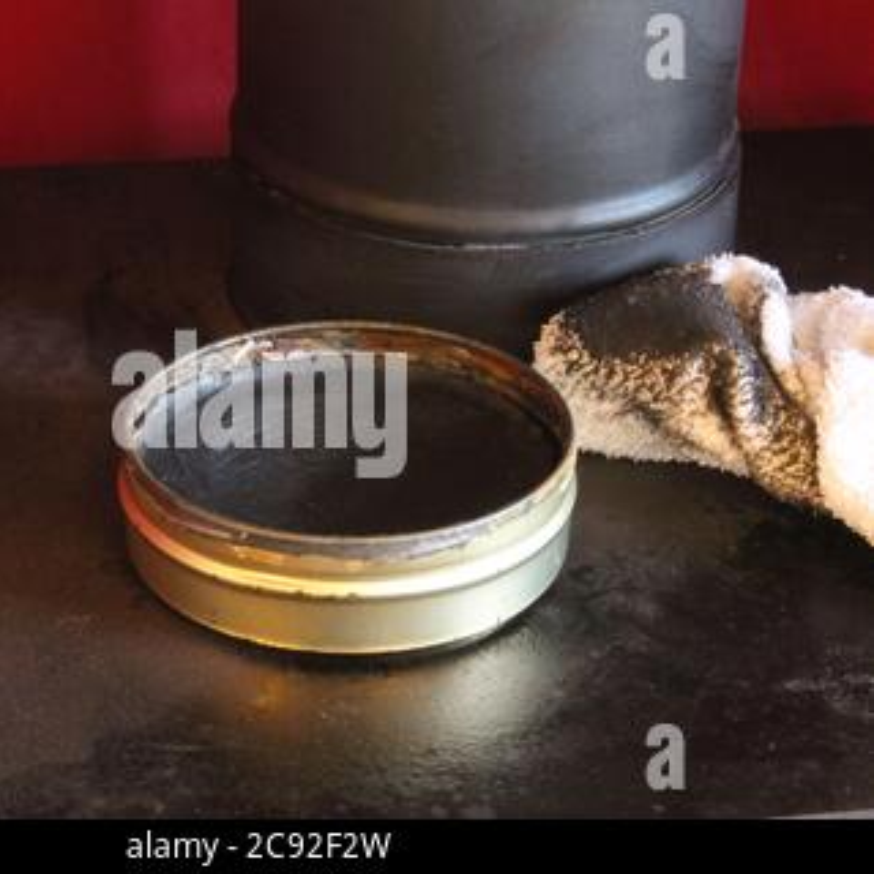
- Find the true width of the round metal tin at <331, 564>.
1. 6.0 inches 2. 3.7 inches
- 2
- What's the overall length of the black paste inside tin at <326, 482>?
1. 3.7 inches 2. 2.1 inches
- 1
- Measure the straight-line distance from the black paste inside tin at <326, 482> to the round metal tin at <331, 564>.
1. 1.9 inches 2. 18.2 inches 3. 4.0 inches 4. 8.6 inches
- 1
